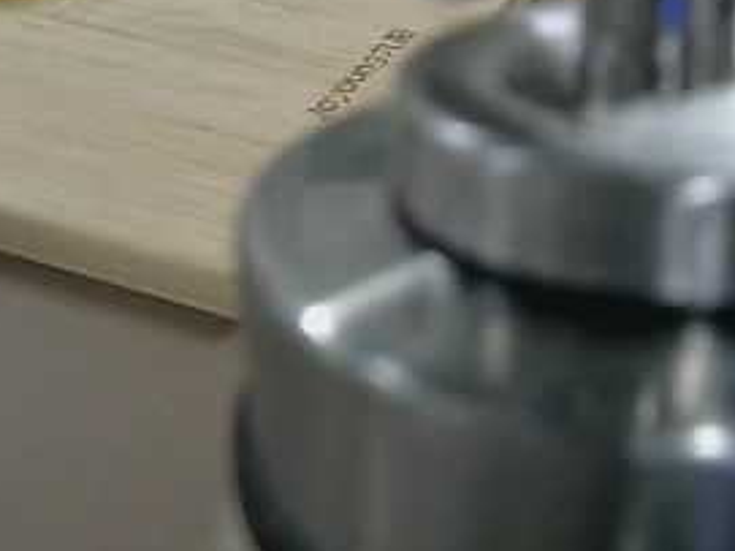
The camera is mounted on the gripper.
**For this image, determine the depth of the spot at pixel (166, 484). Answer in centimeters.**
Approx. 30.9 cm.

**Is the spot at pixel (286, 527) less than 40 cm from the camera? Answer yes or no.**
Yes.

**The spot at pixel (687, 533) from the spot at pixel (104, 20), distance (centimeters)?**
Approx. 32.7 cm.

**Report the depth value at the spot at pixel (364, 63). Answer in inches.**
Approx. 17.4 in.

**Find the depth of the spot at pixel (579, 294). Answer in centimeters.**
Approx. 24.6 cm.

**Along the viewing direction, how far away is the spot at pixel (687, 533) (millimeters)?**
Approx. 221 mm.

